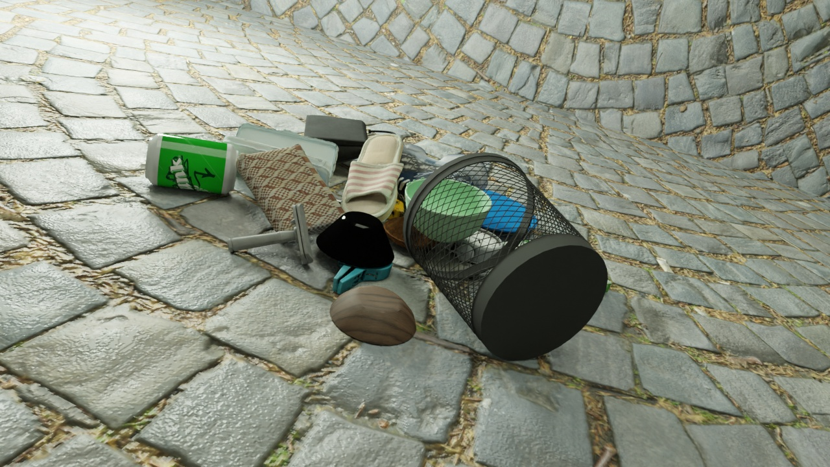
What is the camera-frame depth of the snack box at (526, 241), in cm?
108.6
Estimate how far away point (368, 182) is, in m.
1.098
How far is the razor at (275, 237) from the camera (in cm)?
87.3
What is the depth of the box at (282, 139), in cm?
113.6
